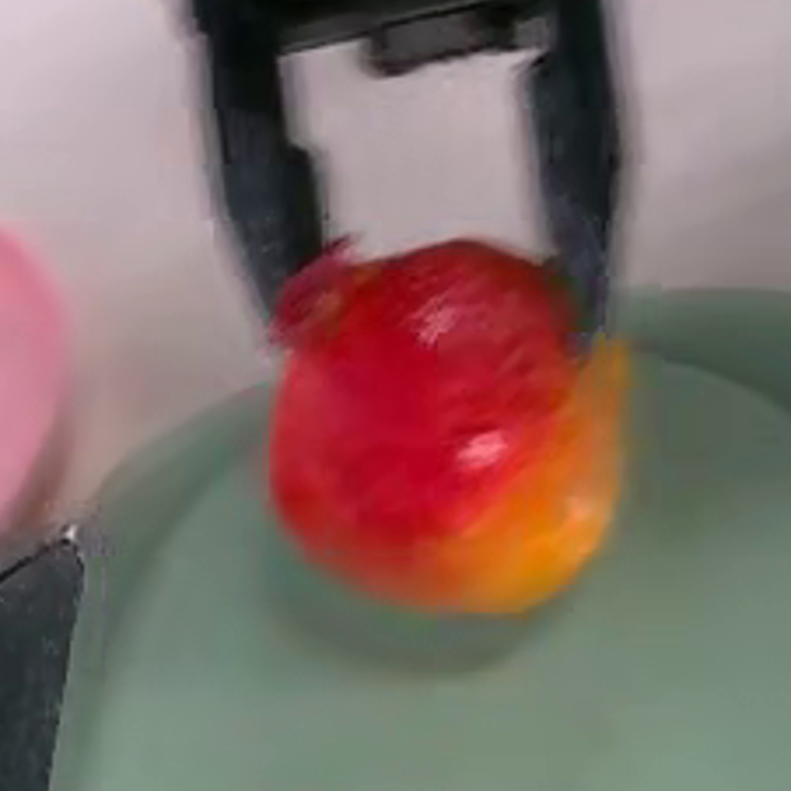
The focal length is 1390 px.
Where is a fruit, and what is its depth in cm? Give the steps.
Position in the image: (442, 456)
Edges: (436, 606), (457, 242)
Apparent span = √((457 - 436)² + (606 - 242)²) = 365 px
Actual span ≈ 6.8 cm
Depth = focal length · actual span / apparent span = 1390 · 6.8 / 365 = 25.9 cm
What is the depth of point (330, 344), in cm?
25.1
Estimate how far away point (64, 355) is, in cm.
34.6
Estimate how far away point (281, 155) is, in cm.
25.9
